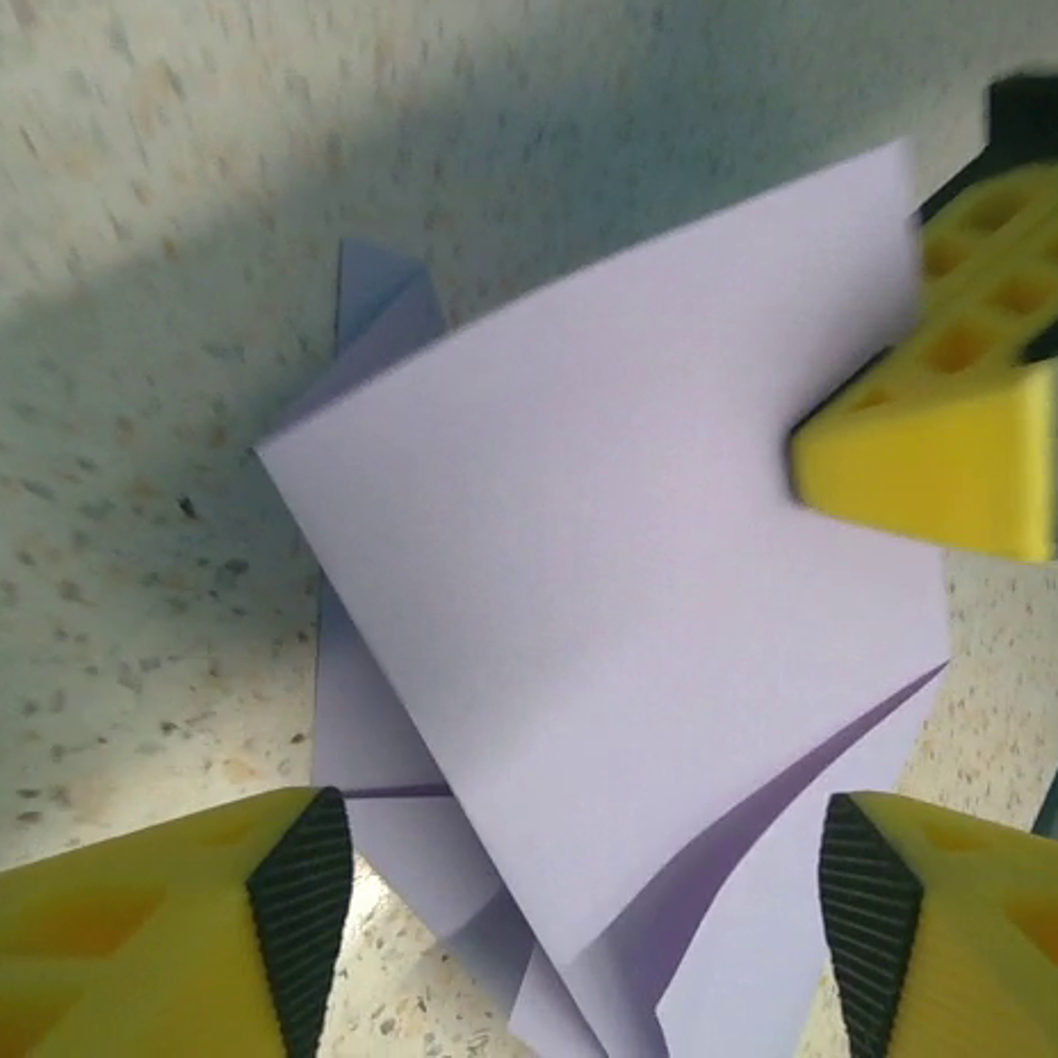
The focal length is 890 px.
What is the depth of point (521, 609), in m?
0.124
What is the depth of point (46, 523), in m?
0.122
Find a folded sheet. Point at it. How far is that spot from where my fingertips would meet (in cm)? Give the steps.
Where the fingertips would meet: pixel (584, 835), depth ≈ 9.3 cm
Folded sheet: pixel (619, 625), depth ≈ 13.4 cm
Forward = object depth - fingertip depth = 13.4 - 9.3 = 4.1 cm
Right of the fingertips ≈ 0.6 cm
Down from the fingertips ≈ -1.7 cm
Total distance = √(forward² + right² + down²) = √(4.1² + 0.6² + (-1.7)²) = 4.5 cm
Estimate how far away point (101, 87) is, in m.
0.133
